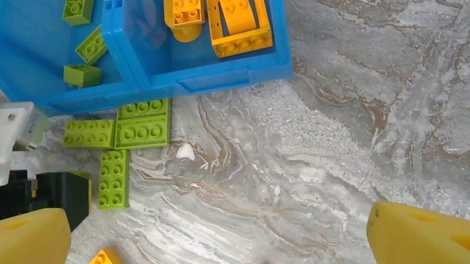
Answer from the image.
<question>If the photo were a map with north at the top, would the small green lego at [78, 13] be south of the lime green brick at [84, 134]?</question>
<answer>no</answer>
<question>If detections are sorted by top-left-origin y in ascending order, which comes first, the lime green brick at [84, 134] or the small green lego at [78, 13]?</question>
<answer>the small green lego</answer>
<question>Hit the lime green brick at [84, 134] from its right side, as seen in the image: would it move toward the picture's middle?</question>
<answer>no</answer>
